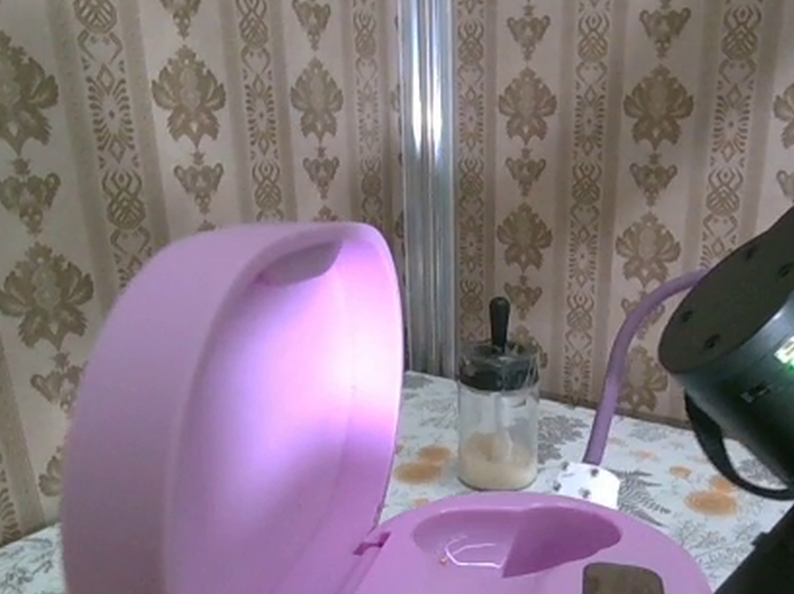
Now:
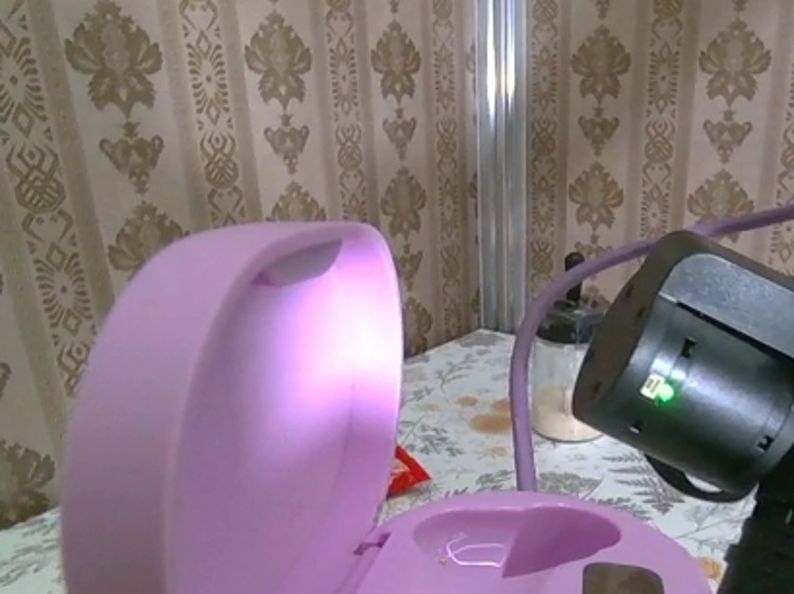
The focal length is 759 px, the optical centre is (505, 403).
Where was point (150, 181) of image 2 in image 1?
[44, 221]
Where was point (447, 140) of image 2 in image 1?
[372, 179]
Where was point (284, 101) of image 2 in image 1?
[195, 139]
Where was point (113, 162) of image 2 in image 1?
[2, 201]
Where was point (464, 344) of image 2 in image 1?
hidden
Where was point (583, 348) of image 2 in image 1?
[509, 395]
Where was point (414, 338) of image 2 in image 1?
hidden
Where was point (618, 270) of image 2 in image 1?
[547, 311]
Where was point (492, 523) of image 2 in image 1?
moved
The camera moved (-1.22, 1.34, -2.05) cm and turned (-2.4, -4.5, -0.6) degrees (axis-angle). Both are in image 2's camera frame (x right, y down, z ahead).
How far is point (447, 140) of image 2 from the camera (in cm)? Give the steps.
Same point in image 1: (372, 179)
Lens distortion: small
Without the rotation = (372, 179) rotated by (2.4, 4.5, 0.6) degrees = (434, 145)
Disparity in x = 434 - 447 = -13 px
Pixels from centre = 434 - 505 = -71 px
Depth = (focal length × move right - pixels from centre × move ahead) / disparity = (759 × (-1.22) - (-71) × (-2.05)) / (-13) = (-925.98 - 145.55) / (-13) = -1071.53 / (-13) = 82.4 cm
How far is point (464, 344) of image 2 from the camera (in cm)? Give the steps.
Same point in image 1: hidden, so can't triangulate
Depth by eye ≈ 85.6 cm
